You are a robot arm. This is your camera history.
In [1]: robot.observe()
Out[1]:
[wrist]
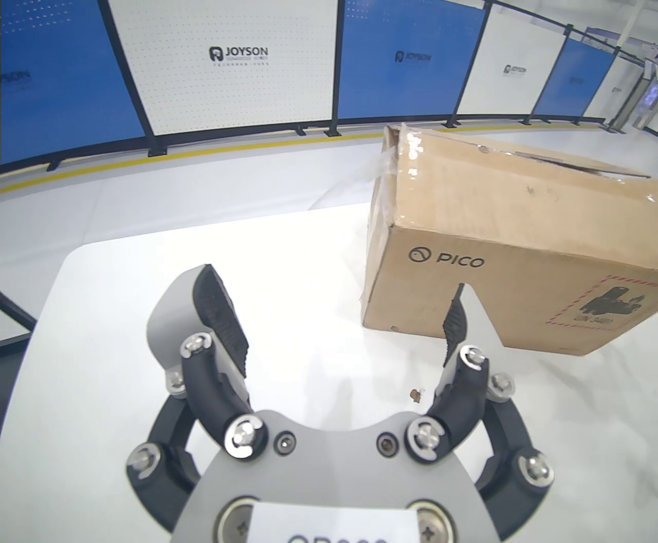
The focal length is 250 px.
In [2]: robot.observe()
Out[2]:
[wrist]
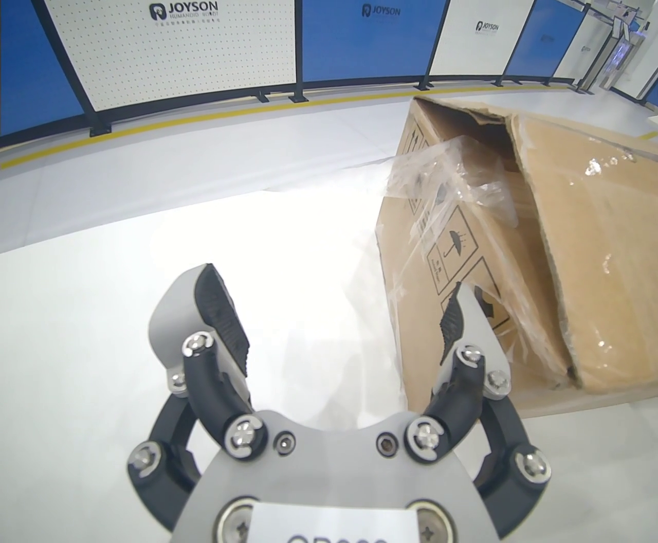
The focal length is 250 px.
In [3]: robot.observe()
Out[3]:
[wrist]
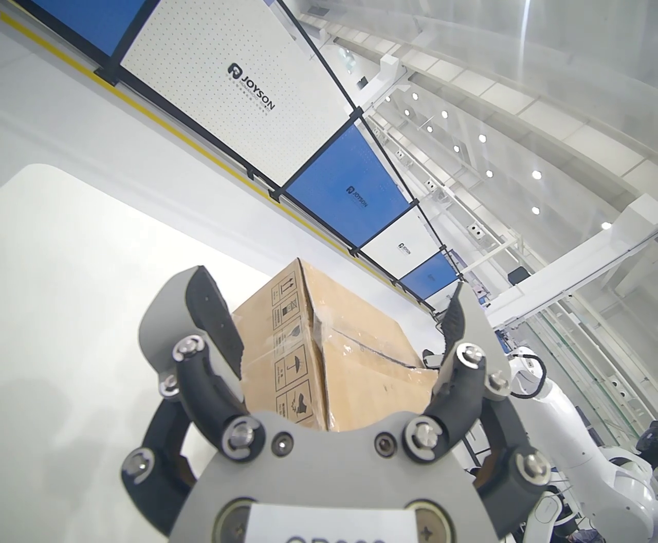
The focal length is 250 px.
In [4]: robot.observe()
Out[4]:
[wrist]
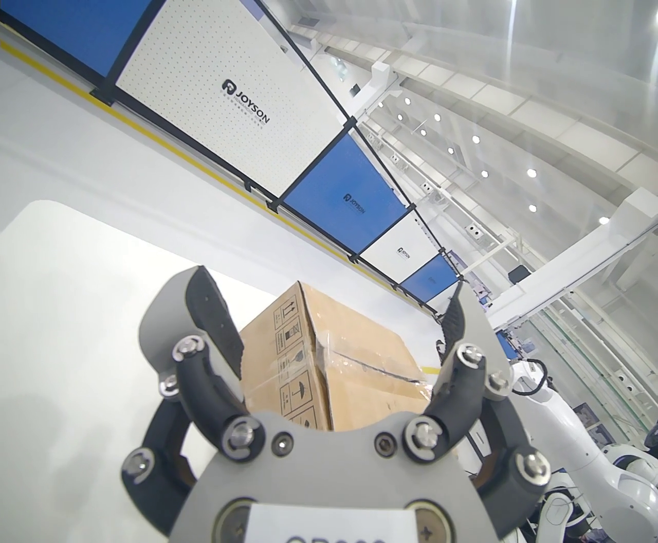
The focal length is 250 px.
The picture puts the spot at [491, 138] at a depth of 736 cm.
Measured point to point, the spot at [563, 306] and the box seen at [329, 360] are 995 cm apart.
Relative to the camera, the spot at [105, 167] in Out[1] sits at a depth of 166 cm.
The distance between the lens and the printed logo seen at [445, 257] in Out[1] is 20 cm.
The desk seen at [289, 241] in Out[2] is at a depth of 31 cm.
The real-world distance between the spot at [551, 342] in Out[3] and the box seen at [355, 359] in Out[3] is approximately 983 cm.
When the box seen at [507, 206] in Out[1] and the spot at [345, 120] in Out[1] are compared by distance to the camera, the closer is the box seen at [507, 206] in Out[1].
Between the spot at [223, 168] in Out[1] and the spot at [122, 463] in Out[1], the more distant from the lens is the spot at [223, 168] in Out[1].
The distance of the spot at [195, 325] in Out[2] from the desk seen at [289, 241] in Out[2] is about 23 cm.
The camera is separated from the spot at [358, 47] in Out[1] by 186 cm.
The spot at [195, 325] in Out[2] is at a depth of 9 cm.
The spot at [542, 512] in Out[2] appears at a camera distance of 17 cm.
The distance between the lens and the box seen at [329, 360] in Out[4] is 28 cm.
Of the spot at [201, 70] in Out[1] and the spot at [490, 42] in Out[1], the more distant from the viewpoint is the spot at [490, 42] in Out[1].
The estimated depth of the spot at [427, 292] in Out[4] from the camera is 495 cm.
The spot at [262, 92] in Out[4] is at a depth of 180 cm.
